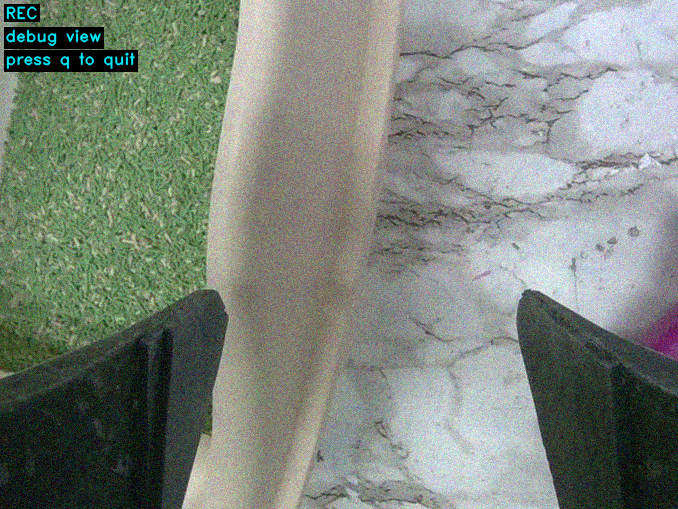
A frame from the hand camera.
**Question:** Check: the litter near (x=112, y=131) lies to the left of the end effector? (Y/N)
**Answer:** Y

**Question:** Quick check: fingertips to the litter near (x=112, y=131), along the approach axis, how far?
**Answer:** 17 cm

